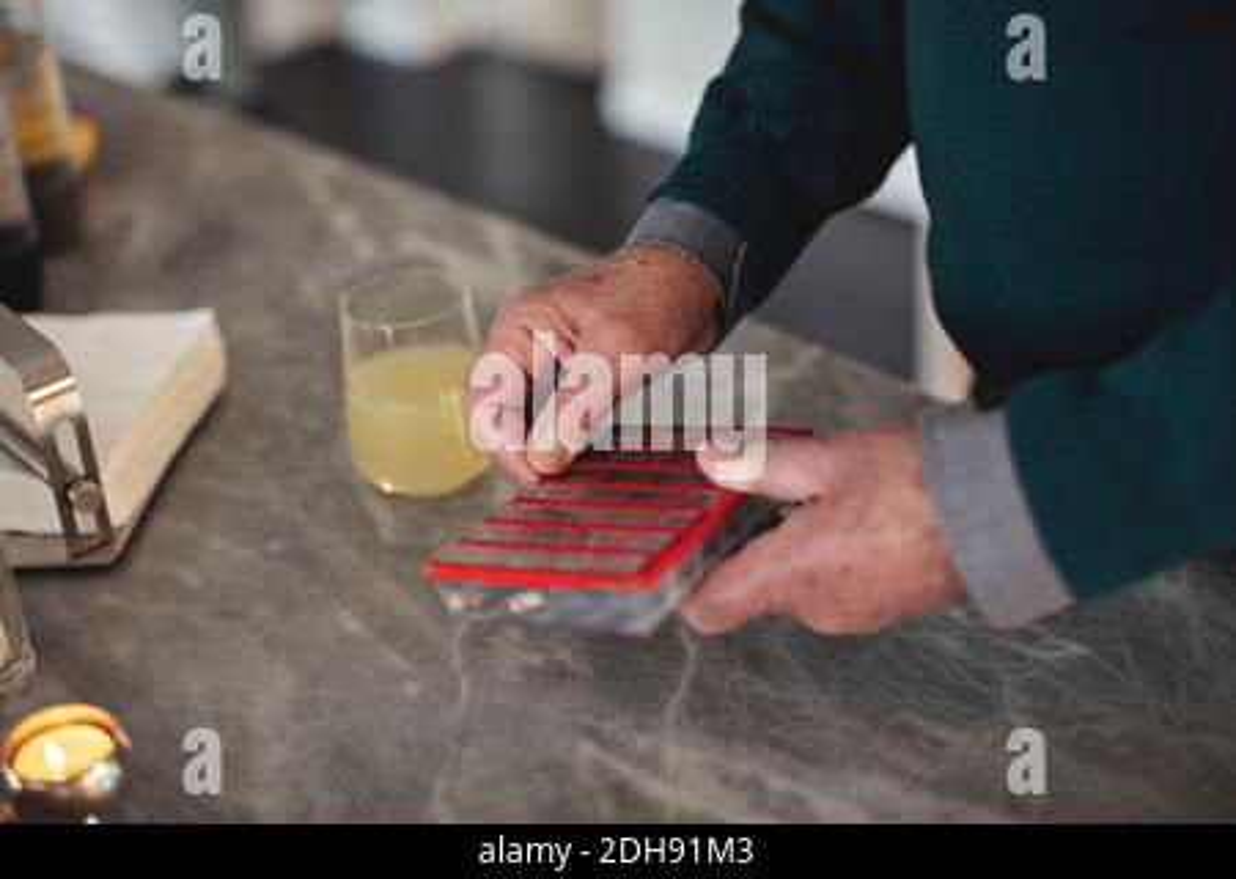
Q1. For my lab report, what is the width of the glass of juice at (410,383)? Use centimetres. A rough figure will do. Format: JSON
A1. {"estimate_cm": 6}

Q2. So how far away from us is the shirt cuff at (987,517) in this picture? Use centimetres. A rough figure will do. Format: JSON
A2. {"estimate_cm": 93}

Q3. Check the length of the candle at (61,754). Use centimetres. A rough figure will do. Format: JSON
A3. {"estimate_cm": 4}

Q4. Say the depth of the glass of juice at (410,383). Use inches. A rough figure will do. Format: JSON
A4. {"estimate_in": 46}

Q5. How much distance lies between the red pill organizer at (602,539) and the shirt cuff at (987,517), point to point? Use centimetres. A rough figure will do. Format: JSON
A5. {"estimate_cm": 16}

